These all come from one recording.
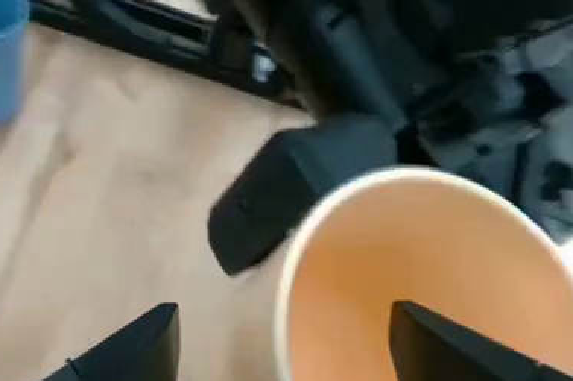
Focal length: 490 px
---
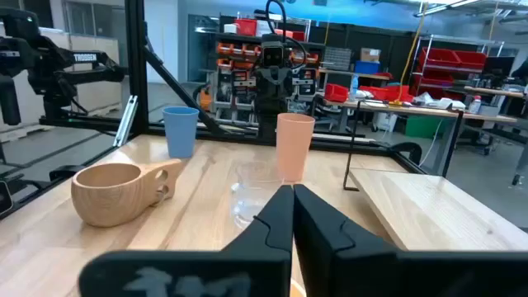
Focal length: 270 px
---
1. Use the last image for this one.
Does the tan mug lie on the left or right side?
left
